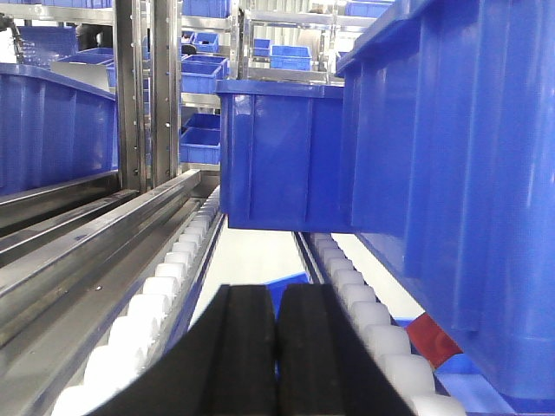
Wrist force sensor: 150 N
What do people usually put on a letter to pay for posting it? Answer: A postage stamp
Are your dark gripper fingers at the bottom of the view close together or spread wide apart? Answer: Close together
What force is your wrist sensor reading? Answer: 150 N
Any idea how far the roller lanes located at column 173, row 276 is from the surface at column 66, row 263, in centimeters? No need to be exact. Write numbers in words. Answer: nine centimetres
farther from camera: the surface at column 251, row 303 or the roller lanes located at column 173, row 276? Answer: the roller lanes located at column 173, row 276
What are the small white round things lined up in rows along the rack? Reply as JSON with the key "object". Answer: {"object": "rollers"}
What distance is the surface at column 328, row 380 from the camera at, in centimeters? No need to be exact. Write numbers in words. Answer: seven centimetres
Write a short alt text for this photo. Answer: A robot gripper reaches along a rack with white rollers and blue plastic bins.
